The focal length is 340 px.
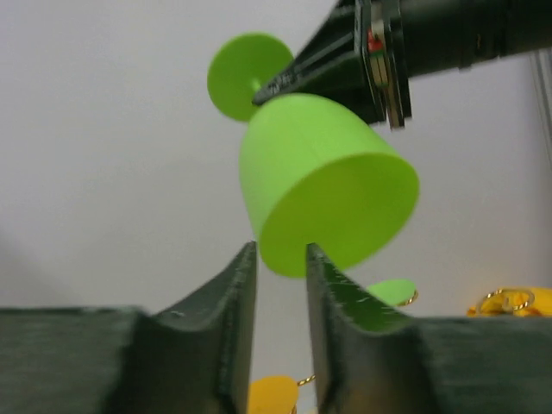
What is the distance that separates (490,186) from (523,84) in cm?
23.0

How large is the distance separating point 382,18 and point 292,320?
55.7 centimetres

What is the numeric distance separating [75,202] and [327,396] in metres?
0.584

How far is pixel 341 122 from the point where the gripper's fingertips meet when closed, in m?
0.076

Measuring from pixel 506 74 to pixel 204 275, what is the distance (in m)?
0.740

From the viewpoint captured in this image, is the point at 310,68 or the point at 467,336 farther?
the point at 310,68

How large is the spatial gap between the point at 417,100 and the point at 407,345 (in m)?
0.719

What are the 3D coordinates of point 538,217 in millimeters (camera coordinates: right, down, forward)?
(575, 23, 742)

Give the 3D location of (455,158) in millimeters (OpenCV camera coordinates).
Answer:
(362, -102, 692)

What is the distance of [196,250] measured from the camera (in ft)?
1.960

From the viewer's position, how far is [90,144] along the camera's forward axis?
1.781 ft

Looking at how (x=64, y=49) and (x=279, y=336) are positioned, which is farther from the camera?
(x=279, y=336)

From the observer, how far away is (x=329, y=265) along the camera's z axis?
115mm

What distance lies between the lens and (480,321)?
33 millimetres

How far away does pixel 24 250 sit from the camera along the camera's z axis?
21.13 inches

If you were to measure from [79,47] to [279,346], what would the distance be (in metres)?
0.617

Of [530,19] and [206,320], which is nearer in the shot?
[206,320]

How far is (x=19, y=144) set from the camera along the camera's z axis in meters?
0.520

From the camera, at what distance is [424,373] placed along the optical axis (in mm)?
32

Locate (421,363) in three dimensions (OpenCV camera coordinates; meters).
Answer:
(0.014, 0.015, 0.033)

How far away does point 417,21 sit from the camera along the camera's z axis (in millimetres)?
205

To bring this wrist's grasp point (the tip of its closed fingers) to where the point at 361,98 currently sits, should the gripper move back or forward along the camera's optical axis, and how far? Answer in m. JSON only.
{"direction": "forward", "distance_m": 0.073}

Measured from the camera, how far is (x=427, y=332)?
3.3 centimetres

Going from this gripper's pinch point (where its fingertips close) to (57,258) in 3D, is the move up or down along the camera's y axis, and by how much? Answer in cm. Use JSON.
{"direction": "down", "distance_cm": 6.4}

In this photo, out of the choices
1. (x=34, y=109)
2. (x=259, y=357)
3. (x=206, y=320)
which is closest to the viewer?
(x=206, y=320)

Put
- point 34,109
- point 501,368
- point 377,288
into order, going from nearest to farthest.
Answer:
point 501,368, point 377,288, point 34,109

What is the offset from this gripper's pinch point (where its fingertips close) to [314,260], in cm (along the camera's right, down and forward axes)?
(1.1, 0.0, -2.8)
